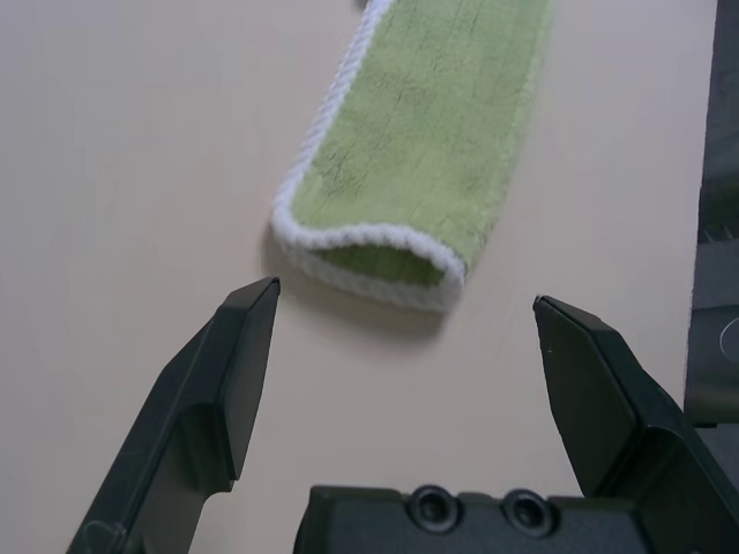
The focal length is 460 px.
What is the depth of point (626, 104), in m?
0.256
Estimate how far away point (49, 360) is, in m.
0.194
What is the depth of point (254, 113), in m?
0.251
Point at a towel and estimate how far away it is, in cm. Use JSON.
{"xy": [388, 202], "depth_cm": 20.1}
